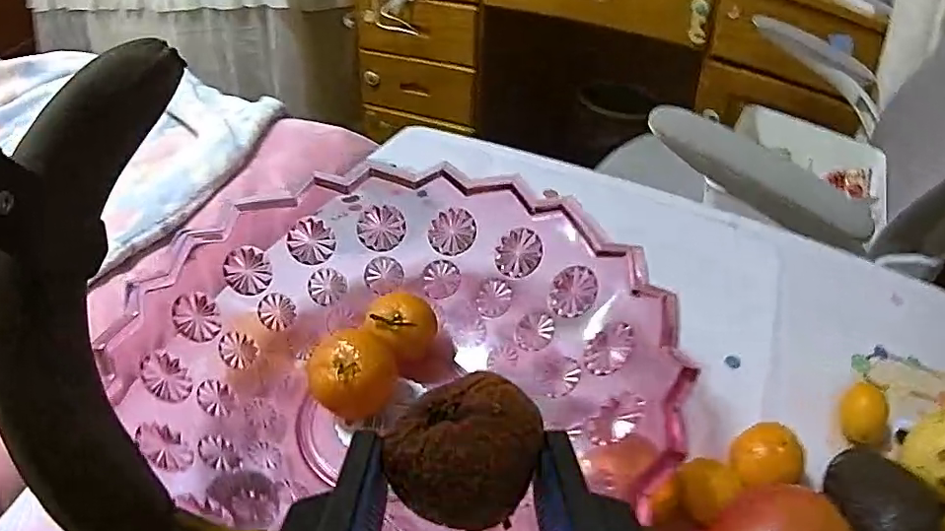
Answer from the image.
[request] Which object, the dish or the shrivelled brown fruit seen at (459, 458), has more distance to the camera? Return JSON.
[reply] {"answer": "dish"}
[request] What gripper opening do I need for the shrivelled brown fruit seen at (459, 458)? (in centimetres) Return JSON.
[reply] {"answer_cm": 2.6}
[request] dist the shrivelled brown fruit seen at (459, 458) to the avocado seen at (892, 512)? (in centimetres) Return JSON.
[reply] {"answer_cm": 22.8}
